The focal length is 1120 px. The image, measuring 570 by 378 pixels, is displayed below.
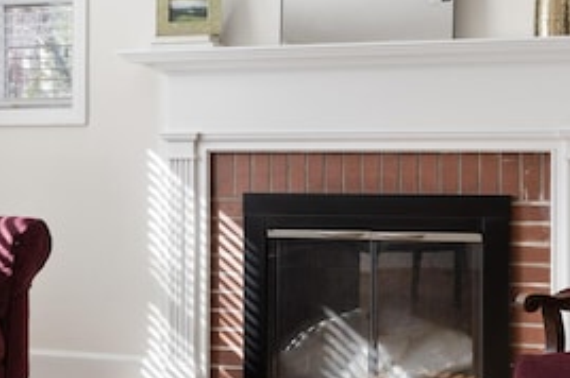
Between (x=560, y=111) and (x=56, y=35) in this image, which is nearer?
(x=560, y=111)

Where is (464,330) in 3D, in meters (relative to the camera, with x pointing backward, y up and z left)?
(-4.19, -0.53, -0.67)

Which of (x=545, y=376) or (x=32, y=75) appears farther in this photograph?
(x=32, y=75)

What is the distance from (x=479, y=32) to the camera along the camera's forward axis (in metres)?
4.18

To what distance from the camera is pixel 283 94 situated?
171 inches

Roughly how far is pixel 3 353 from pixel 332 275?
1.42m

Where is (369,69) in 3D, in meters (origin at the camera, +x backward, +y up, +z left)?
(-4.23, 0.45, -0.32)

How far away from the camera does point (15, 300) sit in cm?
347

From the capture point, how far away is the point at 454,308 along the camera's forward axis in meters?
4.20

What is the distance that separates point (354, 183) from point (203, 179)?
614 mm

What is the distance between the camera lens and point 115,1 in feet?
15.2

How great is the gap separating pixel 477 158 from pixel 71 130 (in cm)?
170

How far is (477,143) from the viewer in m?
4.14

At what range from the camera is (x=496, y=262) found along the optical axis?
4101mm

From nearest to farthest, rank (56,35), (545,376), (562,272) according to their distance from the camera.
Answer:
(545,376) < (562,272) < (56,35)

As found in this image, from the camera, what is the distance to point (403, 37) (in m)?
4.18

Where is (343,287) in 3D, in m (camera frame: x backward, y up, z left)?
(-4.34, -0.38, -0.23)

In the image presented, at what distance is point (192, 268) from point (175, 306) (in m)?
0.17

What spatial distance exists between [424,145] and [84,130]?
4.73 feet

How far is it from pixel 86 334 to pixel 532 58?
213 centimetres

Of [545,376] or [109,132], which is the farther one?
[109,132]

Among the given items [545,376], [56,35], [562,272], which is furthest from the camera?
[56,35]

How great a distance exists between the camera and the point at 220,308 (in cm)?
446
